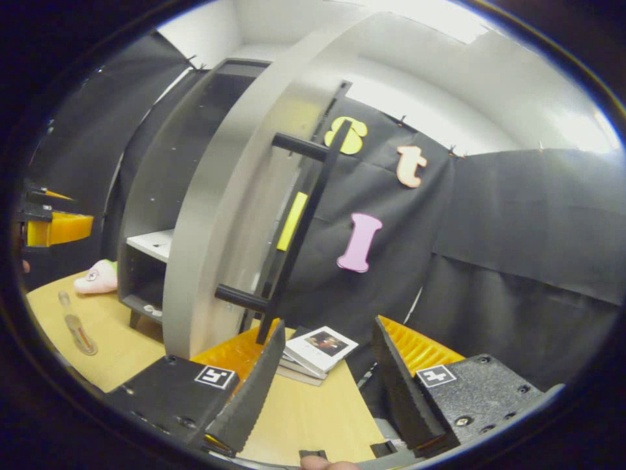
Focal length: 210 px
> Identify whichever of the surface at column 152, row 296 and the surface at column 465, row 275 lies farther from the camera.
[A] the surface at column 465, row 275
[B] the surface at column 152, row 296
A
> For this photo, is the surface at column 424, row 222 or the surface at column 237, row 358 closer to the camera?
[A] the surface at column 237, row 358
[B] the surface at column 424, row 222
A
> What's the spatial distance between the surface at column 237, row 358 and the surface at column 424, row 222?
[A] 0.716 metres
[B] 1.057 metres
B
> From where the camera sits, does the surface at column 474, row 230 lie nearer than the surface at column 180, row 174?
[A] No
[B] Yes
A
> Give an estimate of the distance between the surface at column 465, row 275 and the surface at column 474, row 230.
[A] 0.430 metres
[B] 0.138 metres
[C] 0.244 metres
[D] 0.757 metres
C
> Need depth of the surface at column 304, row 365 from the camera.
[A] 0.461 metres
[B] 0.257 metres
A
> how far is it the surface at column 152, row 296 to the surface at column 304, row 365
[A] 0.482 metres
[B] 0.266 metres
A
